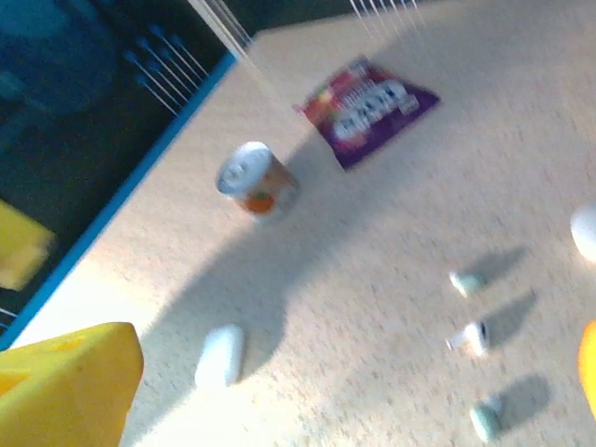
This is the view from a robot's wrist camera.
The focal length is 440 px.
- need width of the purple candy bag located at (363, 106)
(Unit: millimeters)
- Somewhere near 116 mm.
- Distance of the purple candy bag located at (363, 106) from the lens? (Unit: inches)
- Roughly 20.3 in.
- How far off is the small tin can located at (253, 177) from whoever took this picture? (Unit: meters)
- I'd say 0.483 m.
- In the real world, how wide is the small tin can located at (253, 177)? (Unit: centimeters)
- I'd say 6.4 cm.
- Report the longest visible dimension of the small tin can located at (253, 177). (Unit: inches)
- Estimated 3.6 in.
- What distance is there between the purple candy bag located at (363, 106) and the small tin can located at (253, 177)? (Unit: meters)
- It comes to 0.150 m.
